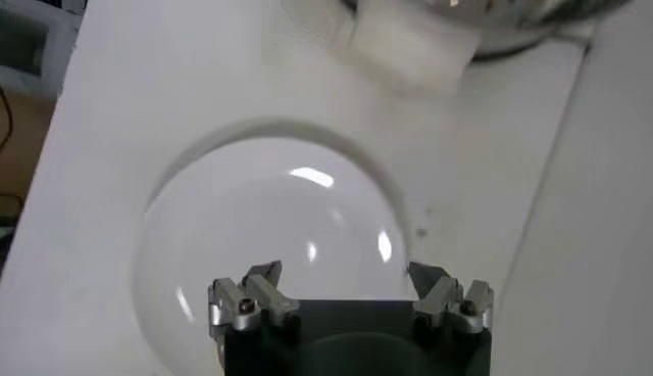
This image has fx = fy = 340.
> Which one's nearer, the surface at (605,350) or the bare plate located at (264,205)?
The bare plate located at (264,205).
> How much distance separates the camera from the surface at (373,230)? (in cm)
About 41.4 centimeters.
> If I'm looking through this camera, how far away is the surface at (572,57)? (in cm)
About 45.2 centimeters.
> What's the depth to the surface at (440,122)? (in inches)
About 16.8 inches.
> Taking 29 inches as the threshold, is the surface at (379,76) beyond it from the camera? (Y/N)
N.
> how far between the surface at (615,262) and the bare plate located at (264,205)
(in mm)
About 503 millimeters.
